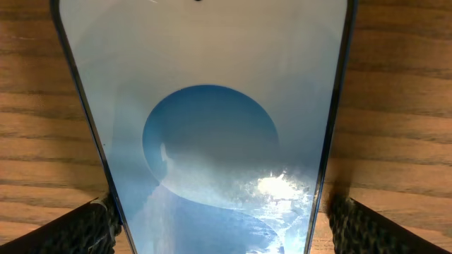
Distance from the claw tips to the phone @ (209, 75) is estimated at 2 inches.
